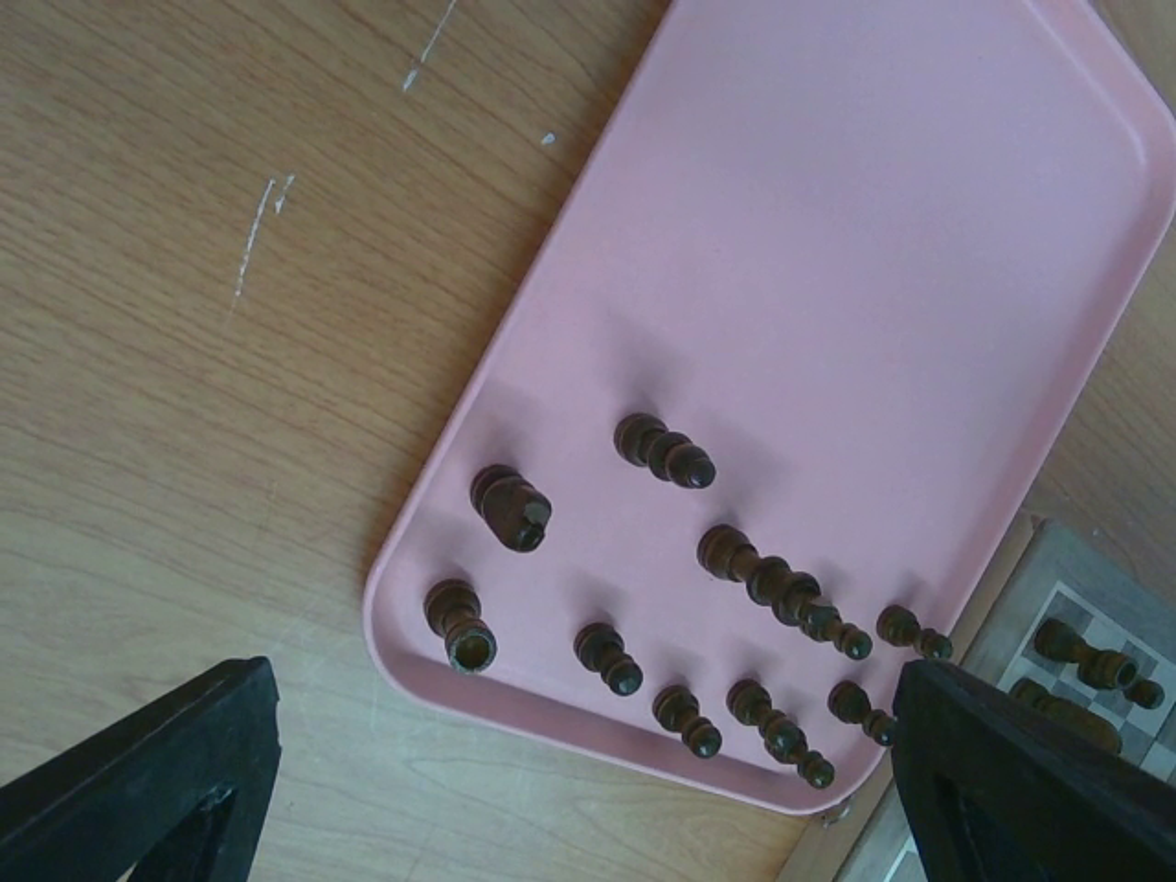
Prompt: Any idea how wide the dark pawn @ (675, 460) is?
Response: The estimated width of the dark pawn @ (675, 460) is 13mm.

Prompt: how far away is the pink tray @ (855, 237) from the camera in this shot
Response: The pink tray @ (855, 237) appears at a camera distance of 245mm.

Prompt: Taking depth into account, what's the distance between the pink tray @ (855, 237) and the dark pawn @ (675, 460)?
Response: Going straight from the pink tray @ (855, 237) to the dark pawn @ (675, 460) covers 112mm.

